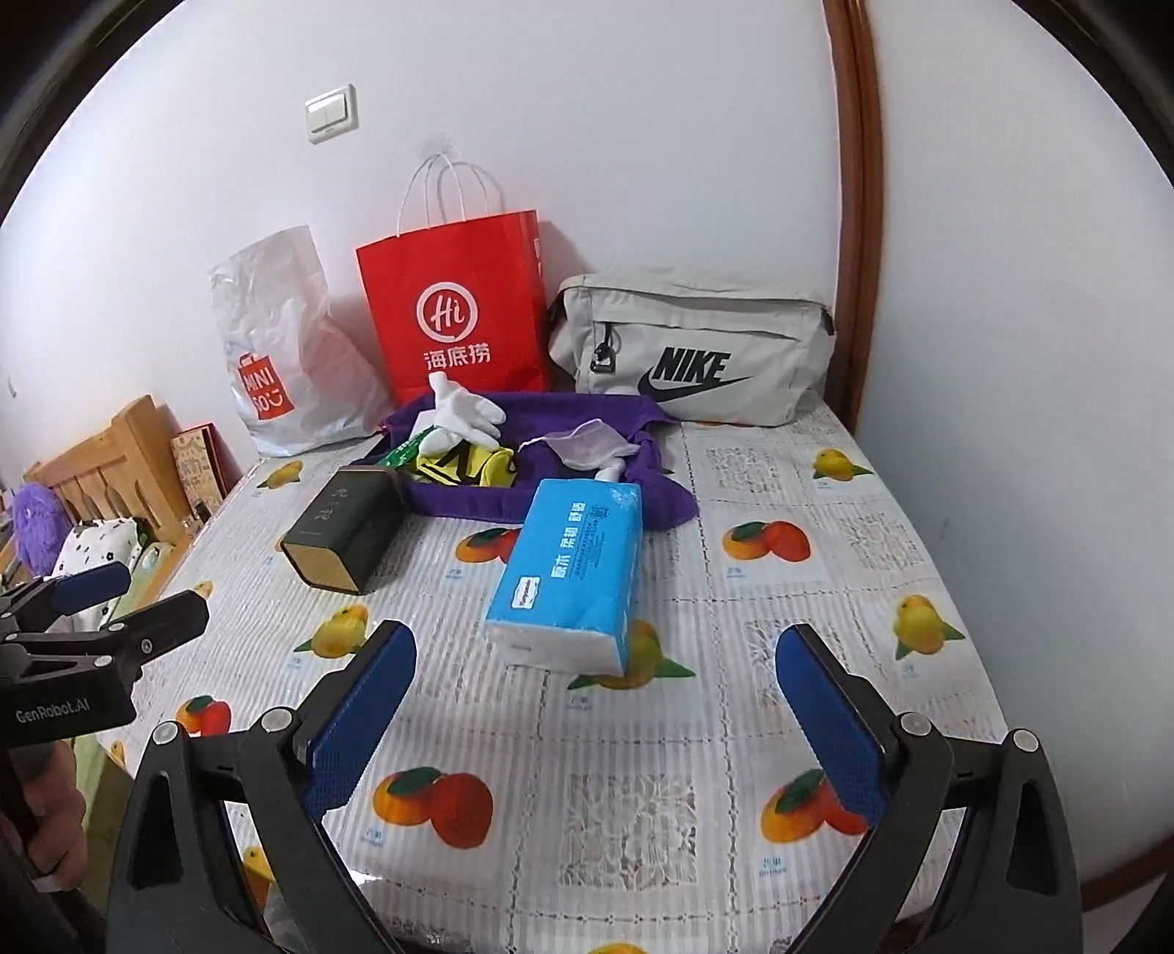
[request] Let's figure out how wide the blue pack is. Use centimeters.
[reply] 9.1 cm.
[request] depth of the blue pack
Use centimeters.
[reply] 28.4 cm.
[request] How far back from the lens is the purple towel? Use centimeters.
[reply] 59.3 cm.
[request] How far away does the dark green box sit from the point where this was shot? Use centimeters.
[reply] 34.1 cm.
[request] Straight-line distance, the dark green box at (x=336, y=544) to the blue pack at (x=560, y=607)? Use centimeters.
[reply] 21.1 cm.
